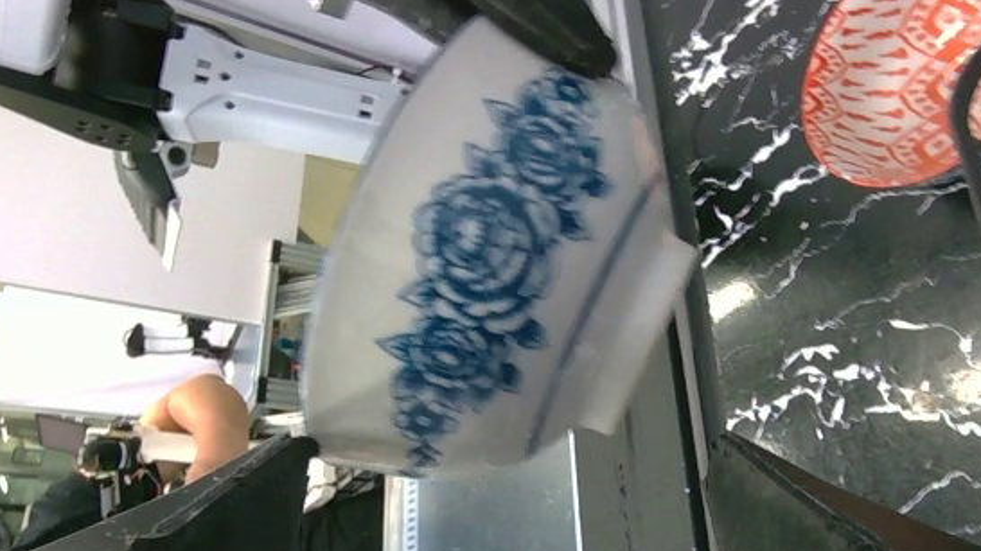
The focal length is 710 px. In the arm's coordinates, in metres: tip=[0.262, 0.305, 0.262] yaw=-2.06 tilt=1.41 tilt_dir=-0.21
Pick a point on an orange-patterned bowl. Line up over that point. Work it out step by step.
Orange-patterned bowl: pixel (927, 2)
Going straight down, the gripper lands at: (501, 443)
Gap right in the picture ≈ 0.018 m
Gap up in the picture ≈ 0.236 m
Picture right, in the arm's axes = (cos(yaw), sin(yaw)) = (cos(-2.06), sin(-2.06)) = (-0.470, -0.883)
Picture up, in the arm's axes = (-sin(yaw), cos(yaw)) = (0.883, -0.470)
Move = gap right · picture right + gap up · picture up = 0.018 · (-0.470, -0.883) + 0.236 · (0.883, -0.470) = (0.200, -0.127) m
Target = tip + move = (0.262, 0.305) + (0.200, -0.127) = (0.462, 0.178) m
Distance to move = √(0.200² + (-0.127)²) = 0.237 m
Lined up to begin with (within 0.02 m)? 0.237 ≥ 0.02, so no
